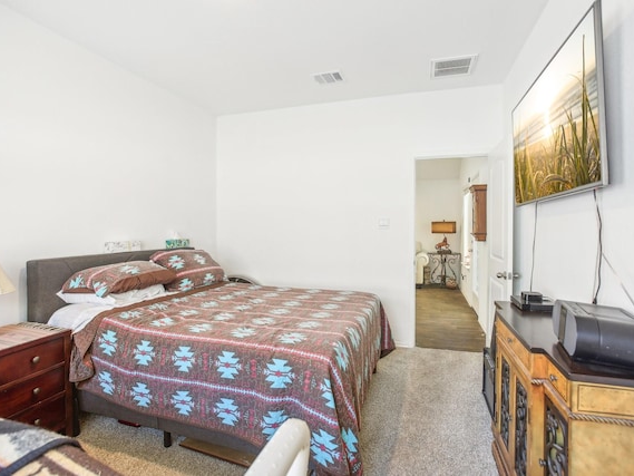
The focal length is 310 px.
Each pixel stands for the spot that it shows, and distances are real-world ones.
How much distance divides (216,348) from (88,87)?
8.24ft

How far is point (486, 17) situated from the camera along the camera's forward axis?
7.18 ft

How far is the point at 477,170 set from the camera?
15.3ft

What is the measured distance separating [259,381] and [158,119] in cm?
298

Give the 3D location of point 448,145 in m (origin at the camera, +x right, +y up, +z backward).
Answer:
(1.43, 1.01, -3.31)

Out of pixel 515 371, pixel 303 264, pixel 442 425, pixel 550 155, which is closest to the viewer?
pixel 515 371

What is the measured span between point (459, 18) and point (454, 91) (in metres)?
1.17

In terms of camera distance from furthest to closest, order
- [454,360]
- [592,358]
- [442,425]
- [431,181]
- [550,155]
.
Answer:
1. [431,181]
2. [454,360]
3. [442,425]
4. [550,155]
5. [592,358]

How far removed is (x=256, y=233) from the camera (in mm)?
4054

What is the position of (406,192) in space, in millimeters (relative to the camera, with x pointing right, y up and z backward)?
(1003, 511, -3423)

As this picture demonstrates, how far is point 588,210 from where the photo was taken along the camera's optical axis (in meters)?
1.50

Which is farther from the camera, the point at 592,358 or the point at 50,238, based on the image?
the point at 50,238

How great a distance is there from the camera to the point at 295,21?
2.27 metres

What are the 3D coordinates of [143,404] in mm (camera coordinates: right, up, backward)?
(-986, -946, -1800)

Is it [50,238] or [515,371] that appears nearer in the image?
[515,371]

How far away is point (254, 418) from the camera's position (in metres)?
1.56

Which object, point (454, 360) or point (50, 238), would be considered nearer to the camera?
point (50, 238)

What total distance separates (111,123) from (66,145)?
48 centimetres

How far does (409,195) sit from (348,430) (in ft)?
8.36

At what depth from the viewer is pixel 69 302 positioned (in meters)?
2.31

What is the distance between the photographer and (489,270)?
3.10 metres

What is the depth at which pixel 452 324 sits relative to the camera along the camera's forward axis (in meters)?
4.15

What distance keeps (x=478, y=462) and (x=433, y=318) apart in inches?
115
